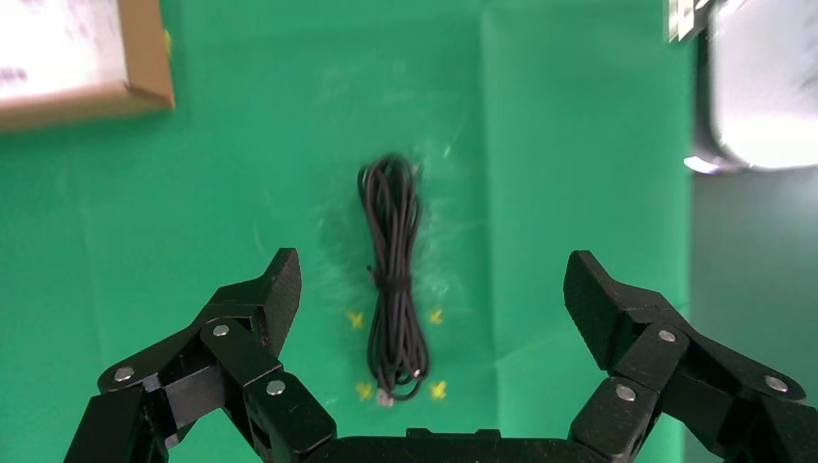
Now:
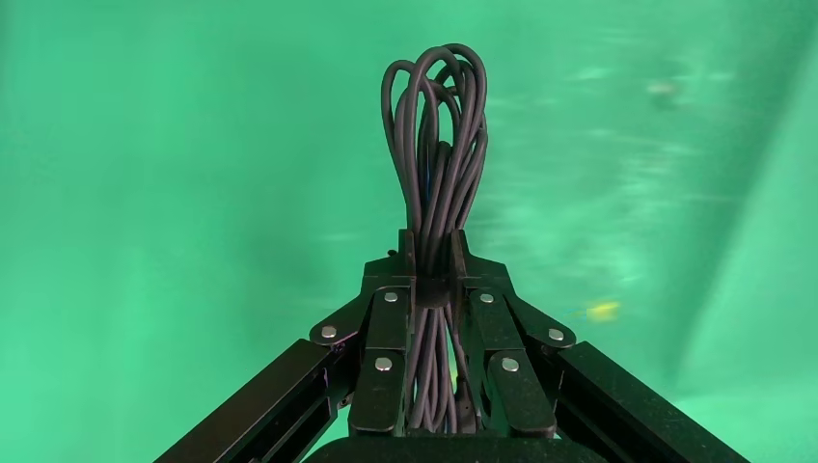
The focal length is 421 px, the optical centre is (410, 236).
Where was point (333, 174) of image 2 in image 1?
hidden
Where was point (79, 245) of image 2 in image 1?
[38, 420]
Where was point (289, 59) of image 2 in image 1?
[162, 242]
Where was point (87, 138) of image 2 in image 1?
[26, 337]
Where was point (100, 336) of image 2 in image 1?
out of view
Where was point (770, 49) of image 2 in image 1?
[452, 157]
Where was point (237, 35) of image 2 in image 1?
[121, 235]
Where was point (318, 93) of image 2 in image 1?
[188, 258]
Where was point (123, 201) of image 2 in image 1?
[67, 374]
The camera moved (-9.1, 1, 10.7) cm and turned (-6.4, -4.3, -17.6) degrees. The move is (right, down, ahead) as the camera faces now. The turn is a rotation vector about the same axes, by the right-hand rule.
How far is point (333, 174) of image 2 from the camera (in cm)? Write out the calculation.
In image 1: hidden, so can't triangulate
Depth ~ 24.2 cm
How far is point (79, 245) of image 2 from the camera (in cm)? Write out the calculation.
In image 1: (38, 420)
Lens distortion: small
Without the rotation = (38, 420) rotated by (6.4, 4.3, 17.6) degrees = (72, 254)
Disparity in y = 254 - 245 = 9 px, too small to triangulate
Depth ~ 27.4 cm
